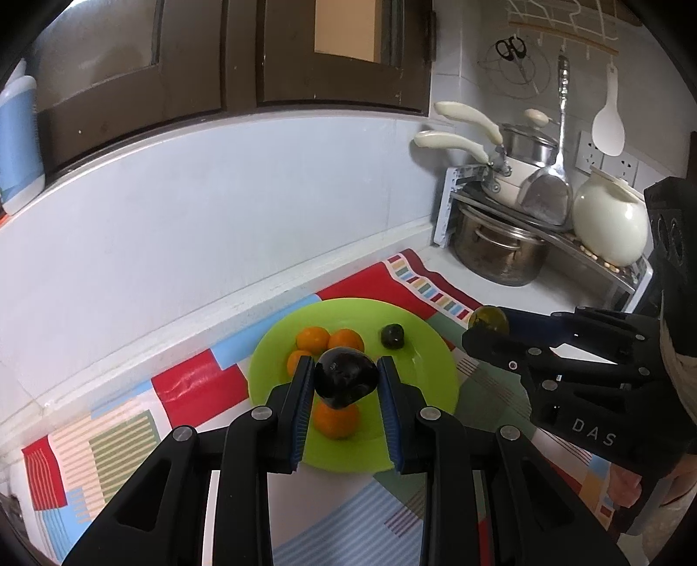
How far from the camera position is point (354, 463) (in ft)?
0.63

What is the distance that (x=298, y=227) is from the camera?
31.1 cm

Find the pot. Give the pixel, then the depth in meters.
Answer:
[497, 253], 0.392 meters

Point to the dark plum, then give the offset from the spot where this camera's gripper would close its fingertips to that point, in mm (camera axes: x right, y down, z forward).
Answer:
(346,377), offset (1, -1, -24)

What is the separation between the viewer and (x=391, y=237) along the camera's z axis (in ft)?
1.43

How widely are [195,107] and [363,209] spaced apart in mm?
264

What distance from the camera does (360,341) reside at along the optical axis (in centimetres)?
27.9

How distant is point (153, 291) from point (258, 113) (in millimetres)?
230

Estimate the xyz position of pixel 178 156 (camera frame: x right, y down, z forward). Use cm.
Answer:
(-14.6, -12.1, 17.7)

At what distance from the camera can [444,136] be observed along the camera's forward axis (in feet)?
1.06

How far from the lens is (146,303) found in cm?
22.0

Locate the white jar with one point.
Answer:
(610, 227)

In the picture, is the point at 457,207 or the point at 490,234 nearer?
the point at 490,234

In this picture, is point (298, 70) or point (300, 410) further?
point (298, 70)

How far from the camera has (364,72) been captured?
0.991 ft

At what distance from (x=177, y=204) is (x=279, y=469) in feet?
0.77

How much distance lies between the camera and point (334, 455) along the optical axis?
19.8 centimetres

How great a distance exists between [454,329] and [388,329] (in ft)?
0.35

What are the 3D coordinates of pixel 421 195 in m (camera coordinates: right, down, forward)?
(0.135, -0.179, 0.441)

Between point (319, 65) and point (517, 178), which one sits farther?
point (517, 178)
